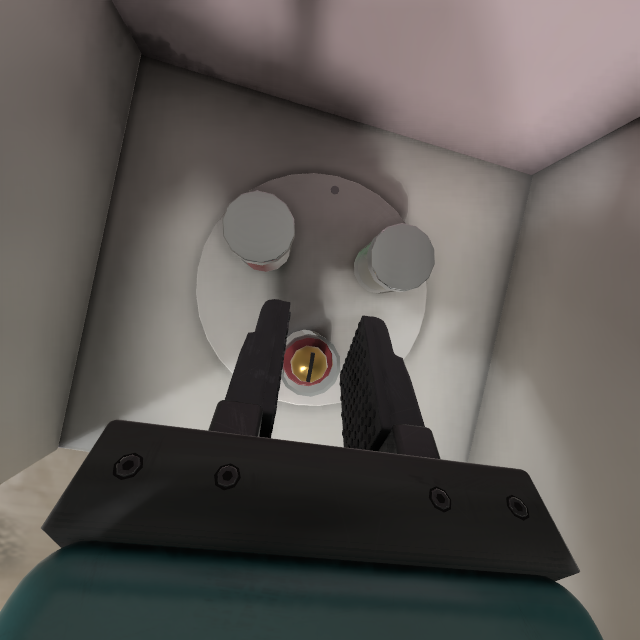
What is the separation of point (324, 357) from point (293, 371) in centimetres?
1.9

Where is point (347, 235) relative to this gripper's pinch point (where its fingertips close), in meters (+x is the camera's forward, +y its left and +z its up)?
(0.074, -0.020, 0.068)

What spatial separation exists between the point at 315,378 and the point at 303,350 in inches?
0.67

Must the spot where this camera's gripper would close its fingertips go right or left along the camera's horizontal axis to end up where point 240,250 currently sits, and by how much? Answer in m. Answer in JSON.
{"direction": "left", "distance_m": 0.040}

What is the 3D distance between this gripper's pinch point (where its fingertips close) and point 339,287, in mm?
83

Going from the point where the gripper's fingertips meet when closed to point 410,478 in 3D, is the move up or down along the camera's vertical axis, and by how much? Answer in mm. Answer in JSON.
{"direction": "down", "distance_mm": 24}

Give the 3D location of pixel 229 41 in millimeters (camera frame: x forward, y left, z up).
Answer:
(168, 51, 157)

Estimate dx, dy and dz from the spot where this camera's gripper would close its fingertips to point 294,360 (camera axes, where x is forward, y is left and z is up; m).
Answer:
(0.036, 0.013, -0.013)

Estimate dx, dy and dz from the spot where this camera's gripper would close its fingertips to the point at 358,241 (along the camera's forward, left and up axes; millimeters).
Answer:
(75, -28, 64)

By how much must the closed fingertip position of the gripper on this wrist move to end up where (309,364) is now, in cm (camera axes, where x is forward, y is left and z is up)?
(3.2, 0.5, -1.5)

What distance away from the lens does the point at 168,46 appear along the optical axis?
18.1cm

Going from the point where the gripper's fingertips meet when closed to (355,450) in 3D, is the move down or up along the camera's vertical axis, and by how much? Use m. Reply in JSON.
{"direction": "down", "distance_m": 0.019}

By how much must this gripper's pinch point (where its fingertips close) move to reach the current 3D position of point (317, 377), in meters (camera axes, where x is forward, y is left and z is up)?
(0.036, 0.000, -0.023)

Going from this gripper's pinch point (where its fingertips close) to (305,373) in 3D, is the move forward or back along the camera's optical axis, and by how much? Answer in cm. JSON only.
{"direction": "forward", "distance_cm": 3.3}

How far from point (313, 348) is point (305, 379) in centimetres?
1.8

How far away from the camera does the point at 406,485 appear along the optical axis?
62 mm

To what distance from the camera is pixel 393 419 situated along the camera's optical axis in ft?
0.271

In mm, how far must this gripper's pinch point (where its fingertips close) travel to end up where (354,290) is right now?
86

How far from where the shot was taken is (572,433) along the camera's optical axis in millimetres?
158

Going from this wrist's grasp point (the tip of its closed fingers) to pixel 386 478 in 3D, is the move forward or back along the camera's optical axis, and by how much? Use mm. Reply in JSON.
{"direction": "back", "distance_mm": 69}
